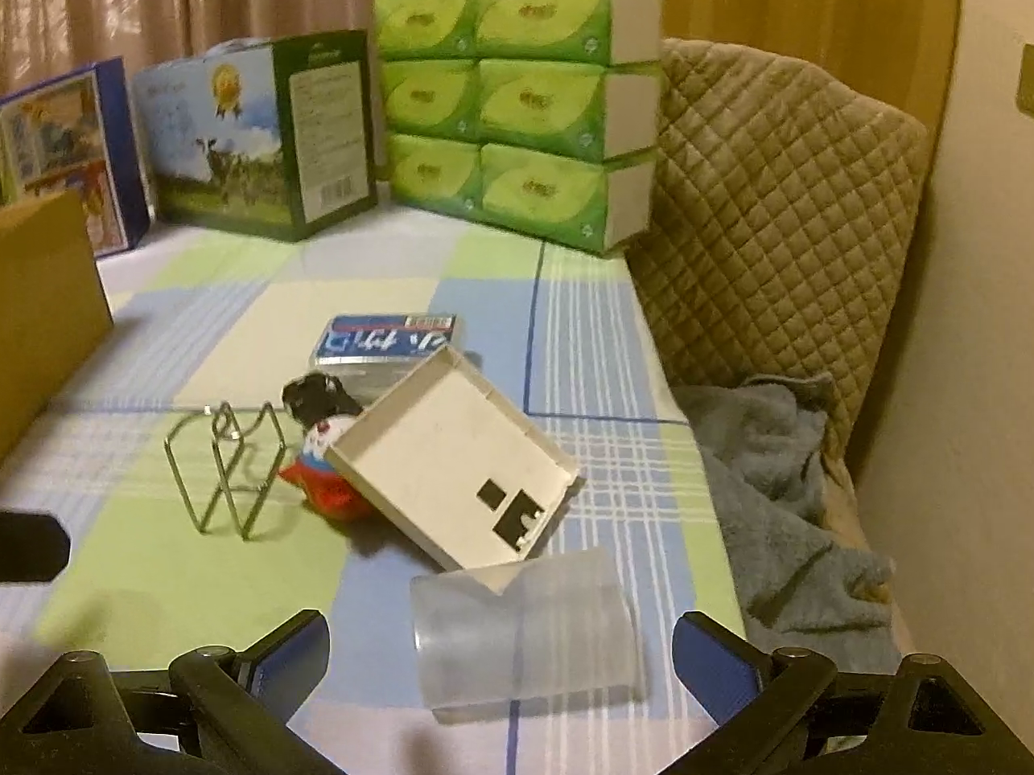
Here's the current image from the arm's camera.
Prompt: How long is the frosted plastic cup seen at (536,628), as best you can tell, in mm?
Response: 76 millimeters

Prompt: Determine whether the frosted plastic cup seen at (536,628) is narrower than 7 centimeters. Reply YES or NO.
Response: YES

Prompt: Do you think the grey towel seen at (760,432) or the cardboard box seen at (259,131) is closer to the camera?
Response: The cardboard box

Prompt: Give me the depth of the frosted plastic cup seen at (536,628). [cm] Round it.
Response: 20 centimeters

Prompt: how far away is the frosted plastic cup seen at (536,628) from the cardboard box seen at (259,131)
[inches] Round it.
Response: 20 inches

